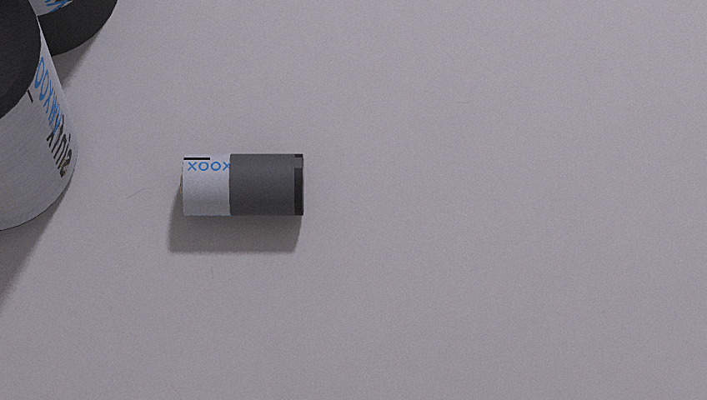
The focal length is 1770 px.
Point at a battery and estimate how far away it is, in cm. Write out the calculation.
Position in the image: (243, 185)
Edges: (180, 185), (303, 185)
Size in pixels = 303 − 180 = 123 px
Physical size ≈ 5.1 cm
Distance = focal length × physical size / size in pixels = 1770 × 5.1 / 123 = 73.4 cm
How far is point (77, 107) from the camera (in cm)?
76.9
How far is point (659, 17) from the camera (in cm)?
78.7
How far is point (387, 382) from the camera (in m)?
0.727
